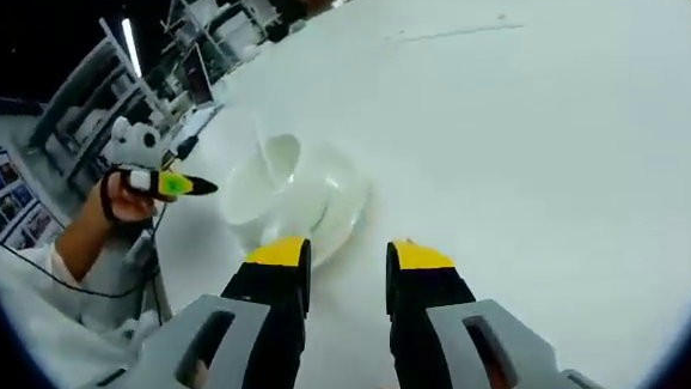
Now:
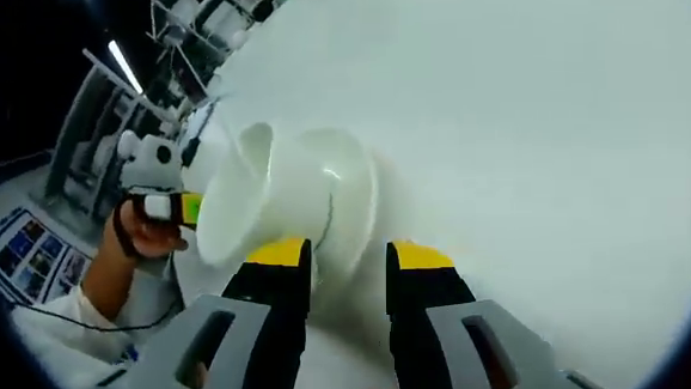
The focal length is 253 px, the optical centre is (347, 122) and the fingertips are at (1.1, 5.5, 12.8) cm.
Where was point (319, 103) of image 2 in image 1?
[324, 129]
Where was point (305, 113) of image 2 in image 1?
[310, 135]
